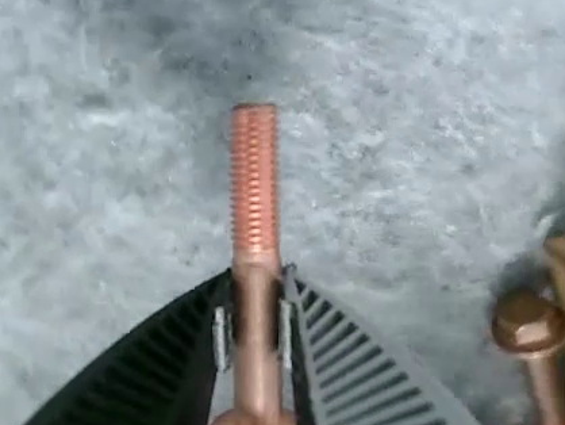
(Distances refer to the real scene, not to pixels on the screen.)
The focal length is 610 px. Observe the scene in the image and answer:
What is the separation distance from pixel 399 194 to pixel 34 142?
9.6 cm

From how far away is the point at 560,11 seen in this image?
0.156 meters

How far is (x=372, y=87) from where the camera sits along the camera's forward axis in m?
0.156

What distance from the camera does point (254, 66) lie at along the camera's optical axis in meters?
0.149

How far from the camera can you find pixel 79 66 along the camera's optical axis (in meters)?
0.143

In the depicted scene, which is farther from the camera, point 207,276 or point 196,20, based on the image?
point 207,276

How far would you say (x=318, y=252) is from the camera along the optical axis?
170 mm

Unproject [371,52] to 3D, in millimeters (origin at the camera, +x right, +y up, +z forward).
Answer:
(22, 40, 152)

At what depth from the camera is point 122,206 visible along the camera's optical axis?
0.514 feet

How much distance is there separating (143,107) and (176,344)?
65 millimetres

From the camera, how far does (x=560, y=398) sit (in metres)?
0.192

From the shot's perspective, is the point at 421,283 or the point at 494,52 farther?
the point at 421,283

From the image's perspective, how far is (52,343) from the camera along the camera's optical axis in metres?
0.167

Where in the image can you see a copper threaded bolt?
[256, 190]

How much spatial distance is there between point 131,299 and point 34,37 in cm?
7.2

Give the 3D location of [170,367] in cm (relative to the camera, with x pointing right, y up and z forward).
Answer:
(-1.9, -2.6, 10.4)

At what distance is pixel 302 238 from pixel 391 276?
0.096 feet
